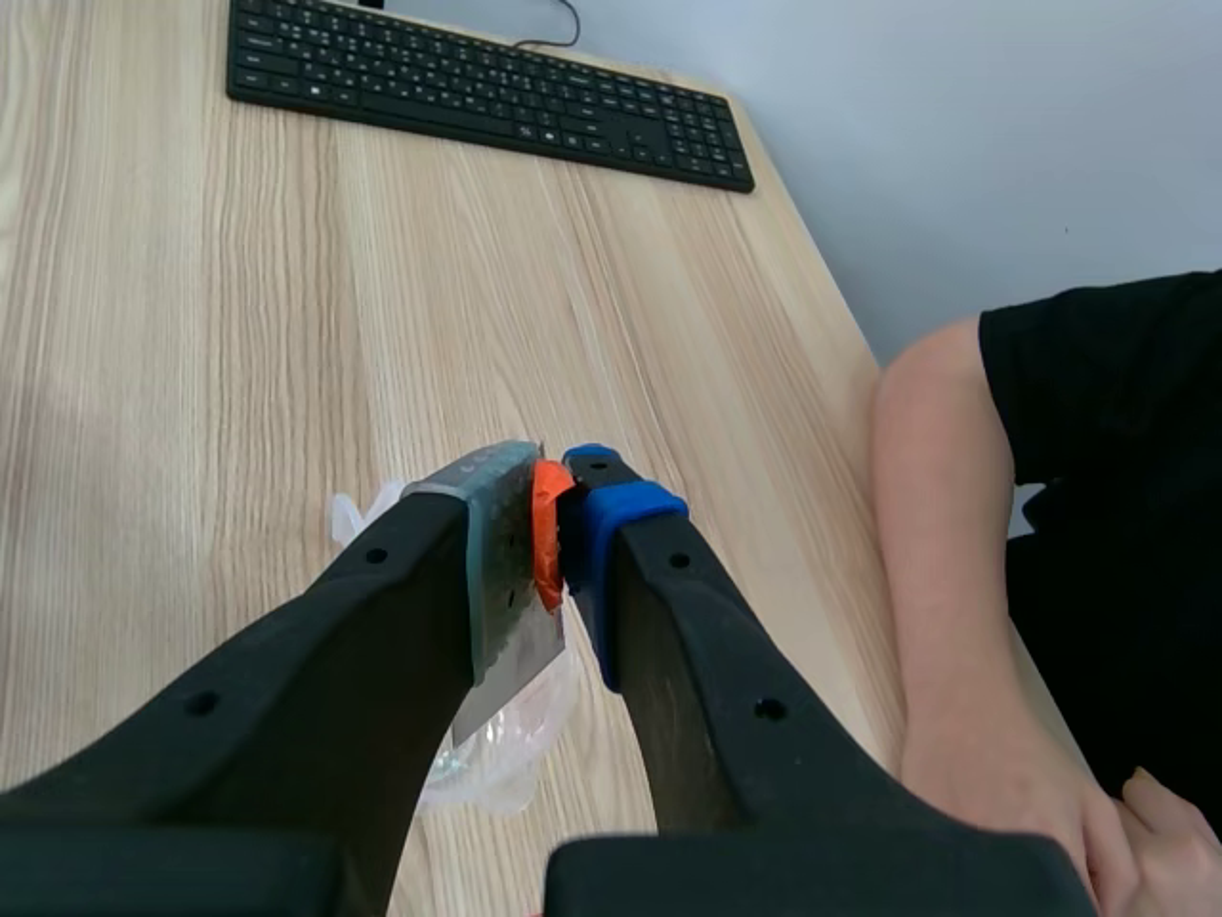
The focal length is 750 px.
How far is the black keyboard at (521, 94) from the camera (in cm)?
59.0
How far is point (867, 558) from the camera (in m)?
0.476
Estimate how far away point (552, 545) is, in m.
0.122
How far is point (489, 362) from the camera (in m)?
0.450
